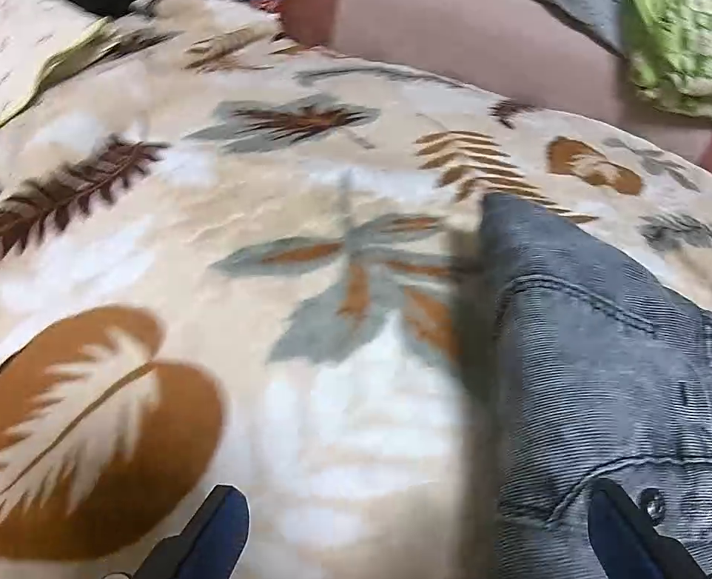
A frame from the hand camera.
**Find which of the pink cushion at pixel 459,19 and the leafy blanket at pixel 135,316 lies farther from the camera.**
the pink cushion

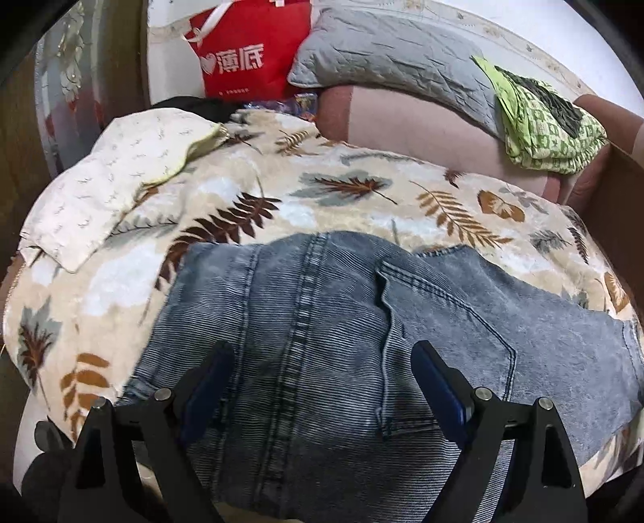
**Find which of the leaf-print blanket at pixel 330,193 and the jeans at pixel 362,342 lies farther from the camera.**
the leaf-print blanket

